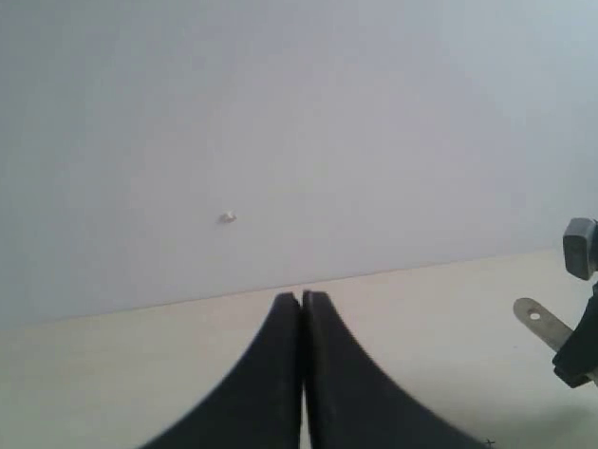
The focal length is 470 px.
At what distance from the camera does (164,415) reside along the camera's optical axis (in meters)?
0.478

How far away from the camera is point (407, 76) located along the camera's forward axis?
70.3 centimetres

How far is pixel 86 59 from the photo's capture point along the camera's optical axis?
0.579m

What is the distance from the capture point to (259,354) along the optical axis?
0.286ft

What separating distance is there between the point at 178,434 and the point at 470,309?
669mm

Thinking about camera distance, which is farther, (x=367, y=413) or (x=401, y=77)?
(x=401, y=77)

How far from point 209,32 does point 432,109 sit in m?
0.359

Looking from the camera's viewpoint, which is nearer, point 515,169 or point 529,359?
point 529,359

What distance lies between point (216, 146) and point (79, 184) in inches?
7.45

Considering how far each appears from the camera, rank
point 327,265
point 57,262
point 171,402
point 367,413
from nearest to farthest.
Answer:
point 367,413, point 171,402, point 57,262, point 327,265

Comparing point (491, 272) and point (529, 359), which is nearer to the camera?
point (529, 359)

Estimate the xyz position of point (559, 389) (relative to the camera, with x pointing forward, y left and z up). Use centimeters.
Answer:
(50.4, -27.2, -17.2)

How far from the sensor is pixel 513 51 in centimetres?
73.7

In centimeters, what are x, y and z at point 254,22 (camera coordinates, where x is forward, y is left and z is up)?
(61.7, 5.9, 27.1)

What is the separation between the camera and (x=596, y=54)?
2.567ft

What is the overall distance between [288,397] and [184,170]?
61.4 centimetres

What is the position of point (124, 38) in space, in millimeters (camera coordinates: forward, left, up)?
(582, 220, 235)

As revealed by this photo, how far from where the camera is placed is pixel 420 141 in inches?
29.34

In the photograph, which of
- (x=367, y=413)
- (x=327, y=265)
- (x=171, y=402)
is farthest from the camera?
(x=327, y=265)

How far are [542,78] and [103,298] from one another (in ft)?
2.531

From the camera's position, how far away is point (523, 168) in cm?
81.9

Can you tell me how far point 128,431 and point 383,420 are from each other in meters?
0.462

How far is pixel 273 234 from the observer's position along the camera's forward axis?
0.729m
